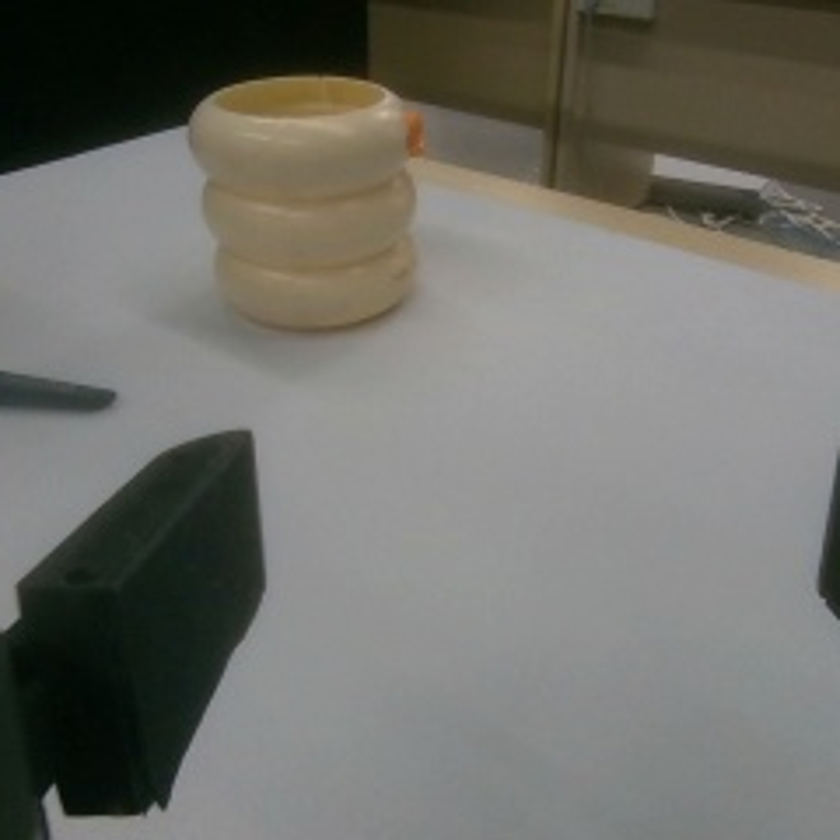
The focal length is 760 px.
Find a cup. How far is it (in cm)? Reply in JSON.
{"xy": [306, 141], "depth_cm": 31.7}
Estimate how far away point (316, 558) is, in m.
0.253
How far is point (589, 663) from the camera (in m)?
0.223
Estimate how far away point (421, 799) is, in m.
0.189
